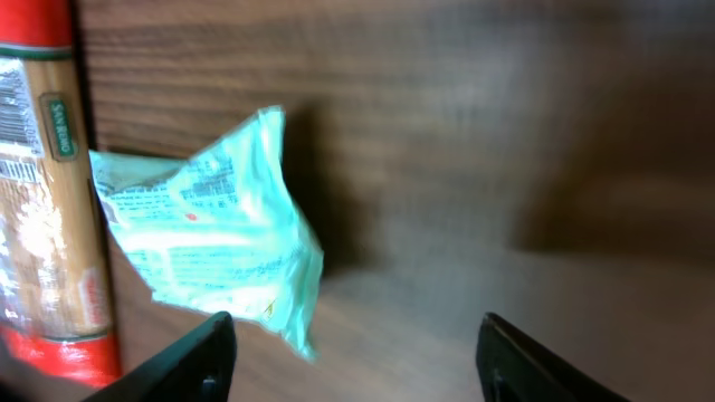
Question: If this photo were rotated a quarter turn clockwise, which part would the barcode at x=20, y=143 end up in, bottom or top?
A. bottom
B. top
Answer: B

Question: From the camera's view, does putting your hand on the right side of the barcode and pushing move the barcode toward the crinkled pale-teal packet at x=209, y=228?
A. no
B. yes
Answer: A

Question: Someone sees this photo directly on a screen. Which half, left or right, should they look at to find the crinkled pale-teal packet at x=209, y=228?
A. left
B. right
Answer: A

